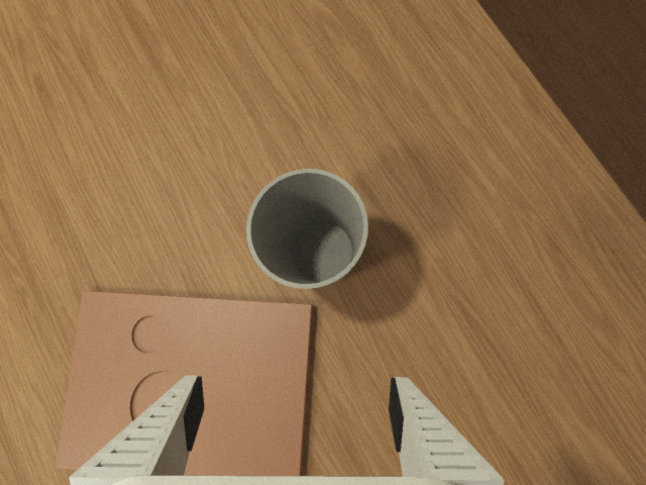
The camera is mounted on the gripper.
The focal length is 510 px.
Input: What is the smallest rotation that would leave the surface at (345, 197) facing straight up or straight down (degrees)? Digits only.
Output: 82
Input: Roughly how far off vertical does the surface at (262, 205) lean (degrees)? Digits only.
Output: 8
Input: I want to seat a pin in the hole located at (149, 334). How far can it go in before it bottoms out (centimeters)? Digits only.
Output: 0.3
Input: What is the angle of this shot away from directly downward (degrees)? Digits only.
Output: 13
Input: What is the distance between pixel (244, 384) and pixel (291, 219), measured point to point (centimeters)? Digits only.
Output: 13.6
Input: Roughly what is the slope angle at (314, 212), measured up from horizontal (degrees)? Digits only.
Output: 83
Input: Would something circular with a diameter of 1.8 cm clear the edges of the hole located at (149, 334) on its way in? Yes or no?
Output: yes
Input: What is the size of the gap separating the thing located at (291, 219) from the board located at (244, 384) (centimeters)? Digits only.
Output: 1.5
